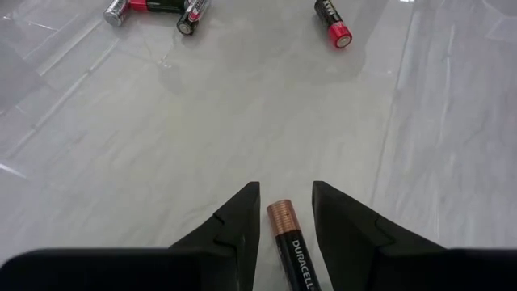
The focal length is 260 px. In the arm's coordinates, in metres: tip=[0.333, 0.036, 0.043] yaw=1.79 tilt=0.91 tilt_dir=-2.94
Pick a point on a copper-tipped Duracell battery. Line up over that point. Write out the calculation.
Copper-tipped Duracell battery: pixel (284, 235)
Going straight down, the gripper lands at: (278, 215)
Gap right in the image: about 0.003 m
Gap up in the image: about -0.010 m
Image right, in the arm's axes = (cos(yaw), sin(yaw)) = (cos(1.79), sin(1.79)) = (-0.217, 0.976)
Image up, in the arm's axes = (-sin(yaw), cos(yaw)) = (-0.976, -0.217)
Move = gap right * image right + gap up * image up = 0.003 * (-0.217, 0.976) + (-0.010) * (-0.976, -0.217) = (0.009, 0.005) m
Target = tip + move = (0.333, 0.036) + (0.009, 0.005) = (0.342, 0.041) m
Length of the move = sqrt(0.009^2 + 0.005^2) = 0.010 m
Lined up before the move (within 0.02 m)? 0.010 < 0.02, so yes
